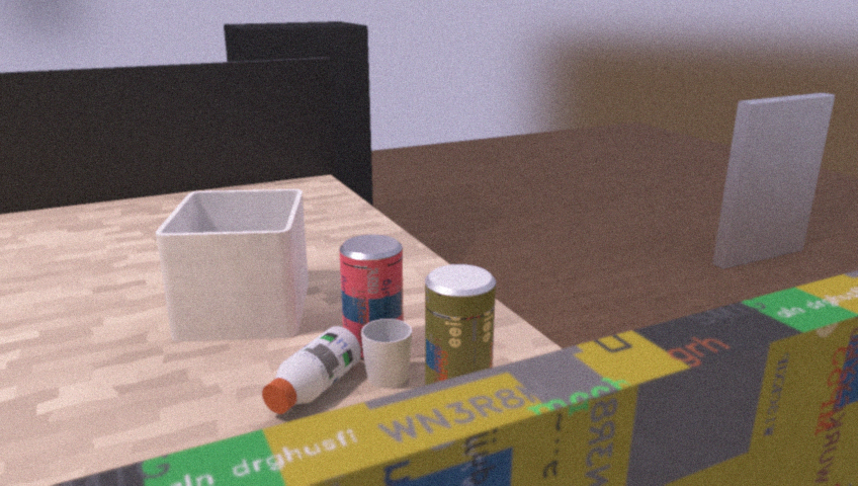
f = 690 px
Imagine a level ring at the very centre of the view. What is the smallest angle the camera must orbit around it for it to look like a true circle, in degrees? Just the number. 69
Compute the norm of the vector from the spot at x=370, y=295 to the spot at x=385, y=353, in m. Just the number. 0.068
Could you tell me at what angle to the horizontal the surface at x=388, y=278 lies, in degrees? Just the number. 90
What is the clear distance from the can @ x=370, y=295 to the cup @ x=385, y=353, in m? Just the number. 0.007
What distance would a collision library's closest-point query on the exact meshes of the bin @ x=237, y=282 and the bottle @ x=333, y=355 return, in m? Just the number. 0.069
